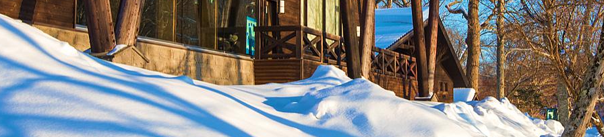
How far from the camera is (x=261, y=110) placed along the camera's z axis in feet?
28.4

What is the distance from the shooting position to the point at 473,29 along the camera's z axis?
28830mm

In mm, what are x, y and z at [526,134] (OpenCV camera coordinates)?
(4163, 1238, 16060)

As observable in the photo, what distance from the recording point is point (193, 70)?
15040 millimetres

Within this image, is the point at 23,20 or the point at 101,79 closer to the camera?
the point at 101,79

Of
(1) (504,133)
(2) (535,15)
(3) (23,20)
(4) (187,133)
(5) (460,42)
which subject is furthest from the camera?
(5) (460,42)

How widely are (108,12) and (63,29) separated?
1874 mm

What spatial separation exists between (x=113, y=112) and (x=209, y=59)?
8552 mm

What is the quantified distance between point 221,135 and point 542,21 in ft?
31.2

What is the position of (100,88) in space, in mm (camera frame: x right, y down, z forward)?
(-1689, 170, 7583)

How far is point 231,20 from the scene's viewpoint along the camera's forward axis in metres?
17.2

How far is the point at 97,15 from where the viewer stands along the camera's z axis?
10866 mm

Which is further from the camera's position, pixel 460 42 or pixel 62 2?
pixel 460 42

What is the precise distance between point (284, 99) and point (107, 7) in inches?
110

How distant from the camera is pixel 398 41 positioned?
2509cm

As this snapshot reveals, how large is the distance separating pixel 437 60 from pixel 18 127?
2220cm

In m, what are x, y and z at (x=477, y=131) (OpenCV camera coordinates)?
(2.65, 0.95, 13.12)

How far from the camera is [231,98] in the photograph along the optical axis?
883cm

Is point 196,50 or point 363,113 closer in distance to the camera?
point 363,113

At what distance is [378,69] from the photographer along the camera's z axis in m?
20.1

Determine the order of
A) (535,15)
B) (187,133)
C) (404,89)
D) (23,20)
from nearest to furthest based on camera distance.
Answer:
(187,133), (23,20), (535,15), (404,89)

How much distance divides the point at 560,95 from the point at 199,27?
18503 millimetres

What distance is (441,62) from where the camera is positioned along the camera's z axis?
2830 cm
